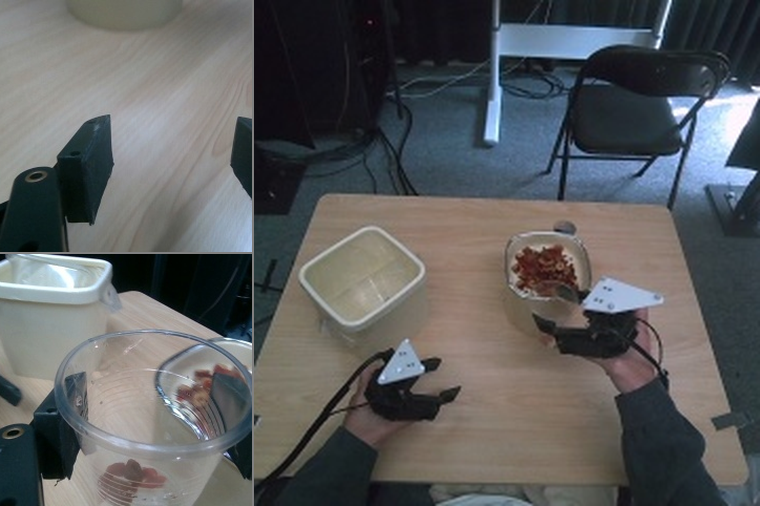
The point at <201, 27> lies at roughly 9.4in from the camera.
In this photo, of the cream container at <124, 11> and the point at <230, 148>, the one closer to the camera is the point at <230, 148>.
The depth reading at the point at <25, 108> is 7.0in.
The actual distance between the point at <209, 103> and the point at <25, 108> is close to 5.5in.
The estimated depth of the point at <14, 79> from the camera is 7.7in.
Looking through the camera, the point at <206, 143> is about 6.0in away.
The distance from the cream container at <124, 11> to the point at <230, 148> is 6.3in.
